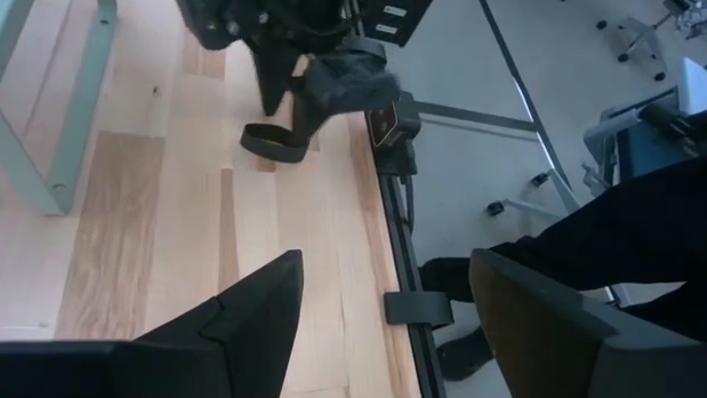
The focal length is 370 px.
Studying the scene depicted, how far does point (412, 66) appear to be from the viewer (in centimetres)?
193.5

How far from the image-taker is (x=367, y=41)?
44.9 centimetres

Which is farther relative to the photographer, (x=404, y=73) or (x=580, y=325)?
(x=404, y=73)

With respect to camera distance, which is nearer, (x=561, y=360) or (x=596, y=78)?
(x=561, y=360)

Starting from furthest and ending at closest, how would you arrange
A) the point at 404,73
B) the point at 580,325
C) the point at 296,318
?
the point at 404,73, the point at 296,318, the point at 580,325

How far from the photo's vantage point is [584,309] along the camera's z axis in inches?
2.67

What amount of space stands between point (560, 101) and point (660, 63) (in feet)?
5.124

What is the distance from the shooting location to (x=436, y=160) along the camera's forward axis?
5.383ft

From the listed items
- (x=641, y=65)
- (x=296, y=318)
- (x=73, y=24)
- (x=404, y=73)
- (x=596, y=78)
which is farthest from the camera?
(x=641, y=65)

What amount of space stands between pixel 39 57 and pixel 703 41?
4310mm

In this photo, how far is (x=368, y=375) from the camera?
268 millimetres

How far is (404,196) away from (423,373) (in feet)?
0.540

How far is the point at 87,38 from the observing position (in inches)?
12.68

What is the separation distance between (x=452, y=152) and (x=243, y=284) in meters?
1.710

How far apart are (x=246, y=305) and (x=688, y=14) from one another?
375.7cm

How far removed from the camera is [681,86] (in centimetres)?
94.7

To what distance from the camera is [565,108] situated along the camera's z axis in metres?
2.314

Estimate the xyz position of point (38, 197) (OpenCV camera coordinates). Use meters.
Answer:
(-0.189, -0.001, 0.222)

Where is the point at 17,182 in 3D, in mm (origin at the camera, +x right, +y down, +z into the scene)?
(-186, -9, 205)

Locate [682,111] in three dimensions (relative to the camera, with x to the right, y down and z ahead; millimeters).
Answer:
(815, -217, 898)

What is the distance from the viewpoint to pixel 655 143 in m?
1.097

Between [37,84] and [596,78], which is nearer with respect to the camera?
[37,84]

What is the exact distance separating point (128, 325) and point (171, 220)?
0.076m
